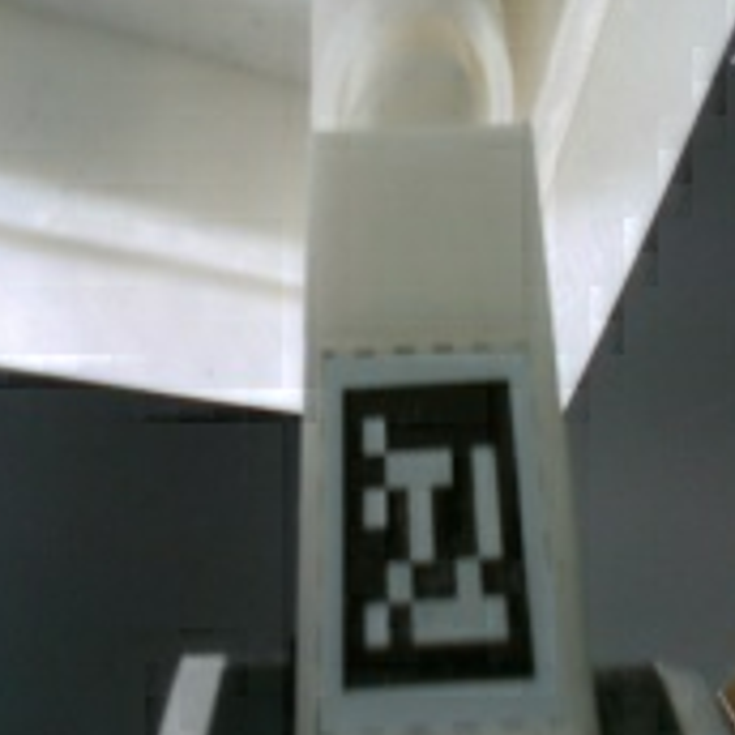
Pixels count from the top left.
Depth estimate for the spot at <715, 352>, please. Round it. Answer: 19 centimetres.
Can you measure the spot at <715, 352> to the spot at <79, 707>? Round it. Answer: 25 centimetres.
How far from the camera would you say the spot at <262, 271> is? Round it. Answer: 13 centimetres.
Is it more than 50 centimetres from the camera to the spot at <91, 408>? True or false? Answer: False.
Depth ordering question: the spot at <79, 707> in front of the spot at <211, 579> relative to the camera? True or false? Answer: False.
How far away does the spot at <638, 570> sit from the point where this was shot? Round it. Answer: 25 centimetres.
